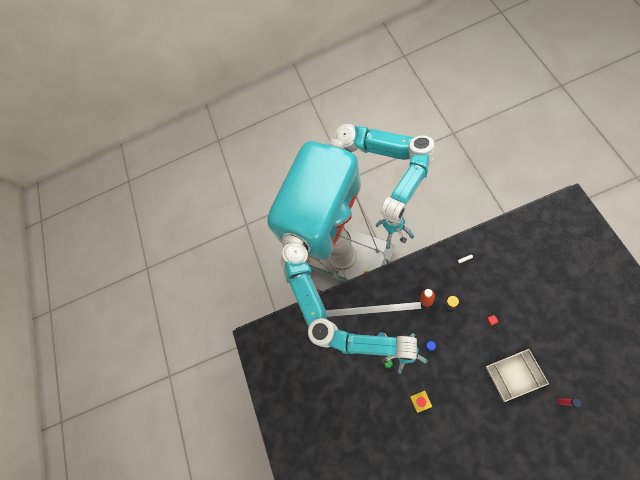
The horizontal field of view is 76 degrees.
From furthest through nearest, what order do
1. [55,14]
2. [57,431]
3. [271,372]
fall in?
1. [57,431]
2. [55,14]
3. [271,372]

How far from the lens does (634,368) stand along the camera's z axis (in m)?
1.529

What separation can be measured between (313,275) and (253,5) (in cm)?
189.5

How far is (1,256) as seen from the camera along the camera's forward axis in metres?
2.995

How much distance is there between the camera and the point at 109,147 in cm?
343.9

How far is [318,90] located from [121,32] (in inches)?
55.51

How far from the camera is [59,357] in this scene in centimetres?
287.7

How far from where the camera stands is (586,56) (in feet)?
9.380

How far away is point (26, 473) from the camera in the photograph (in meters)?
2.497

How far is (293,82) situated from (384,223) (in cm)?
217.6

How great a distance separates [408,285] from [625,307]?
2.744 ft

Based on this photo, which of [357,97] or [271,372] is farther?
[357,97]

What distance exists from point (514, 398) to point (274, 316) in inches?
40.89

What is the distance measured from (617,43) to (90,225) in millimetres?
4100

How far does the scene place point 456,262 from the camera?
1795 mm

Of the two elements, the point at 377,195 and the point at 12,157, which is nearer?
the point at 377,195

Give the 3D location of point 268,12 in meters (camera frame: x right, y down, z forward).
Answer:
(-0.364, -1.609, 2.887)

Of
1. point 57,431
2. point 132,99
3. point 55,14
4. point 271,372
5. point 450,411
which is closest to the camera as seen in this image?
point 450,411

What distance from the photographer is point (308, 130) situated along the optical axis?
3.114 metres

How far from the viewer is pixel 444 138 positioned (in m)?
2.861

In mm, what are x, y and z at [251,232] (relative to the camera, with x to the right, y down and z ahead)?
(-489, -54, 2912)

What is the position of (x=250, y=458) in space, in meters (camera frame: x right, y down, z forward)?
(-0.409, 1.285, 2.401)

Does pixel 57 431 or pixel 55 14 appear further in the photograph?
pixel 57 431
